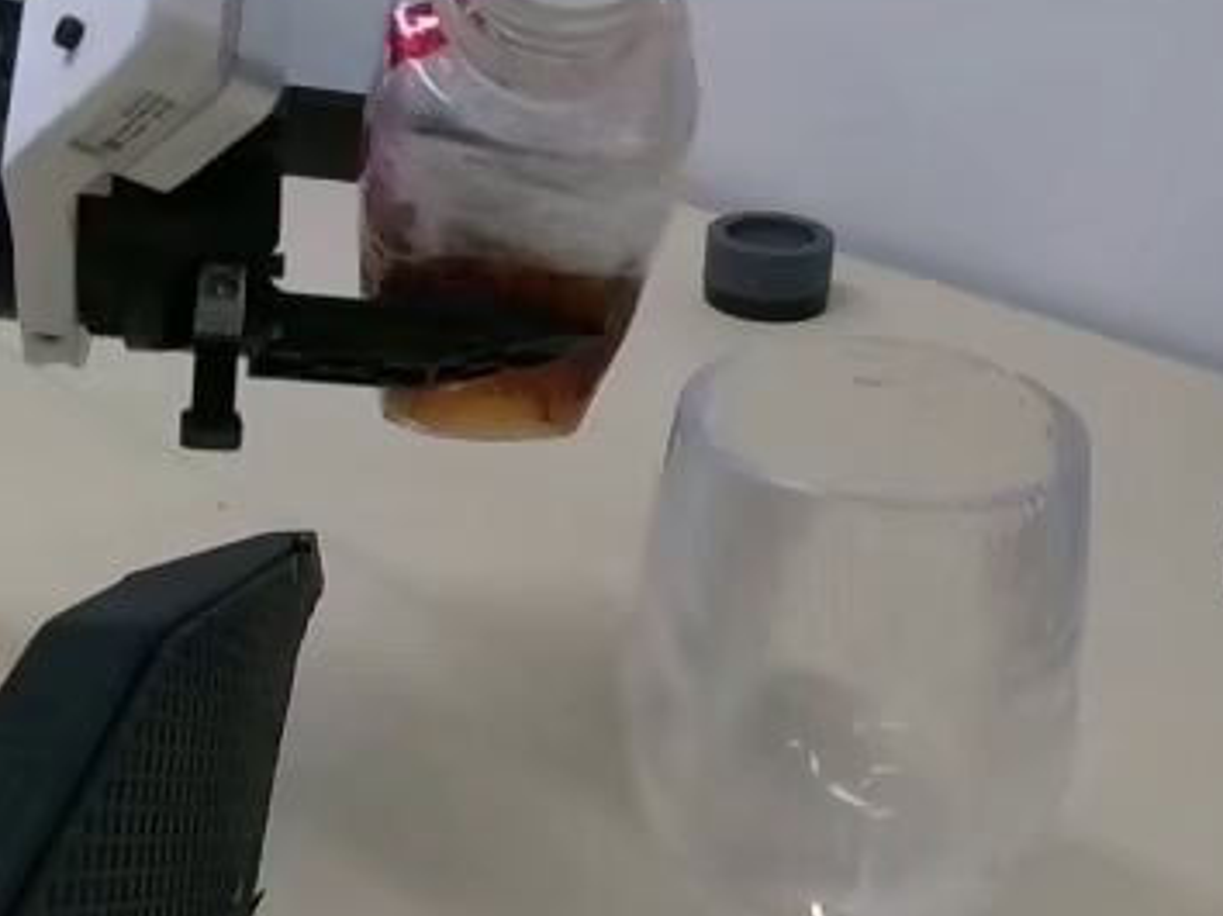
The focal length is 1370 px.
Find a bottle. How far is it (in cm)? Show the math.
Location: (526, 133)
Edge pixels: (368, 114), (678, 185)
Span in the image = sqrt((678 - 368)^2 + (185 - 114)^2) = 318 px
Physical span ≈ 5.8 cm
Depth = focal length * physical span / span in the image = 1370 * 5.8 / 318 = 25.0 cm
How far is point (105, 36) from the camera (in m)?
0.211
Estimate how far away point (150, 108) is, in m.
0.214
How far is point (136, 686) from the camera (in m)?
0.072
